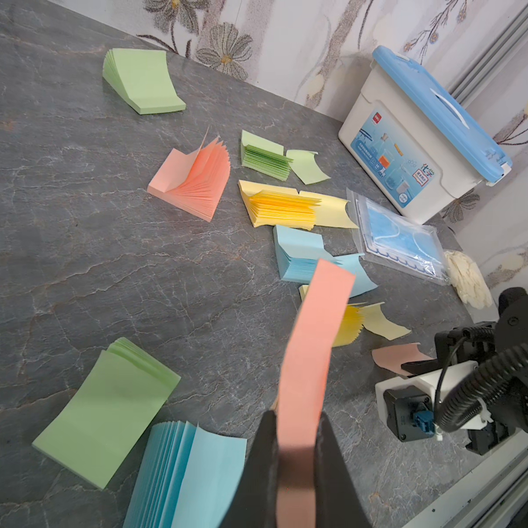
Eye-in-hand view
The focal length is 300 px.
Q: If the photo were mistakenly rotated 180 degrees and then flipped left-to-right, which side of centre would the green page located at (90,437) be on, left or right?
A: left
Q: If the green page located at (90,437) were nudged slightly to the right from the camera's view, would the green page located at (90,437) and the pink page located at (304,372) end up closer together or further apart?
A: closer together
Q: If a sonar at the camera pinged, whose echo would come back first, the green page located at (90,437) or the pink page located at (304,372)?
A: the pink page
